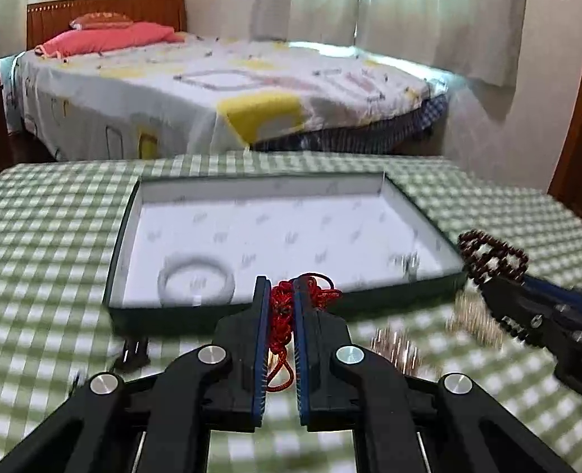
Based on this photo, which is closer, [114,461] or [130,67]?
[114,461]

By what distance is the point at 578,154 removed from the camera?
129.0cm

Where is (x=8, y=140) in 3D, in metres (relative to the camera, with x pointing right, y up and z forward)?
(-1.688, 0.524, 1.500)

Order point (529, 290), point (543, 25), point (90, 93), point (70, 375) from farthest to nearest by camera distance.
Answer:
point (543, 25), point (90, 93), point (70, 375), point (529, 290)

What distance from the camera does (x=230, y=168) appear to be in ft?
1.77

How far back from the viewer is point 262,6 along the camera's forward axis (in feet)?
6.26

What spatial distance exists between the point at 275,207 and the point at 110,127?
0.64 m

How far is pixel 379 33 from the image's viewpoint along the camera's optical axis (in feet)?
5.20

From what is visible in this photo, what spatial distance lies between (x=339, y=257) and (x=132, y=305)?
213 mm

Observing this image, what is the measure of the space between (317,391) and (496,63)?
178.8cm

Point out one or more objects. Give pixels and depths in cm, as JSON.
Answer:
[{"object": "shared tray", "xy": [282, 244], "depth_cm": 37.1}]

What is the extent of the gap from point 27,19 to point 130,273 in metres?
2.38

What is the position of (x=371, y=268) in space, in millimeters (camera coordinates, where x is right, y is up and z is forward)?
(83, -34, 352)

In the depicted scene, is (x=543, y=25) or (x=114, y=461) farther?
(x=543, y=25)

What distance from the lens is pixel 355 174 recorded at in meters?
0.46

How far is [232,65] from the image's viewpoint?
1035 millimetres

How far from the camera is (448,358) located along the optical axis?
26.0 centimetres

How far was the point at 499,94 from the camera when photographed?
1419 millimetres
